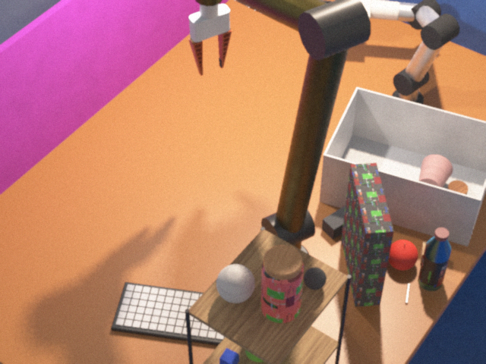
How far from the camera would you say the box at (366, 234) is?
About 198 cm
How far from the camera would you say the ball at (314, 278) is?
About 164 cm
How far from the camera would you say the bottle at (435, 261) is?
About 212 cm
